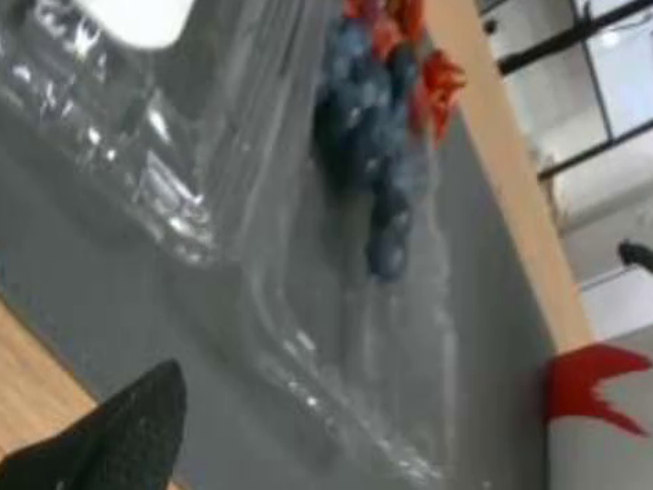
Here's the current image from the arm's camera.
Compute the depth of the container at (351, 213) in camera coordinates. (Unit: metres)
Around 0.314 metres.
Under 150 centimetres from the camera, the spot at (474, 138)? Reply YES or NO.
YES.
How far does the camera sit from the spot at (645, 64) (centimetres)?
Around 256.3 centimetres.
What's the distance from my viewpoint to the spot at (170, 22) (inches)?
Around 7.6 inches.
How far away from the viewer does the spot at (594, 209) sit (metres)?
Around 3.031 metres.
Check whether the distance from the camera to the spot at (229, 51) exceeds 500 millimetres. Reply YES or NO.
NO.
